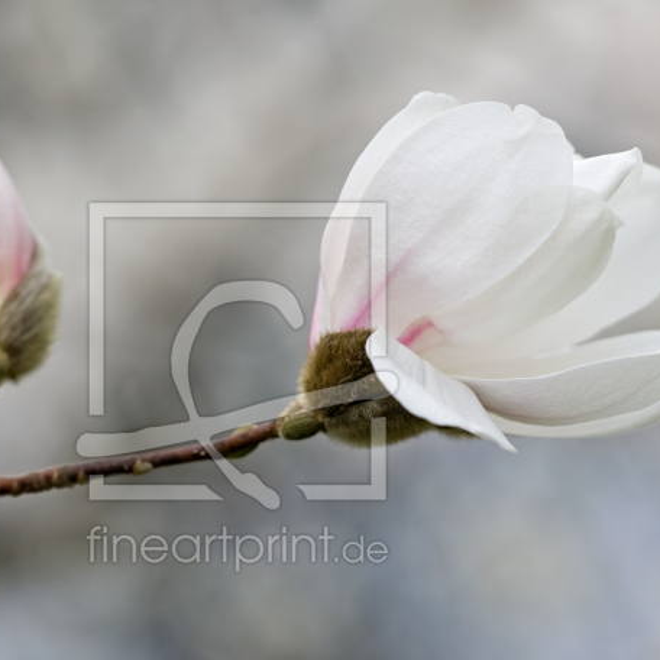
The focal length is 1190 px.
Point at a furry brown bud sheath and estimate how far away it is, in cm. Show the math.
Position in the image: (349, 395)
Opposite edges: (301, 371), (469, 436)
Apparent span = sqrt((469 - 301)^2 + (436 - 371)^2) = 180 px
Real span: about 3.1 cm
Depth = focal length * real span / apparent span = 1190 * 3.1 / 180 = 20.5 cm
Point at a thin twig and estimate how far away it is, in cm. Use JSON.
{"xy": [34, 484], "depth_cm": 21.3}
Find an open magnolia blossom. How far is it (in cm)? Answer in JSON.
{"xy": [511, 280], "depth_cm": 19.7}
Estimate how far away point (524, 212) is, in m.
0.193
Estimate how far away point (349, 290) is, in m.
0.204
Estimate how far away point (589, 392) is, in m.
0.192
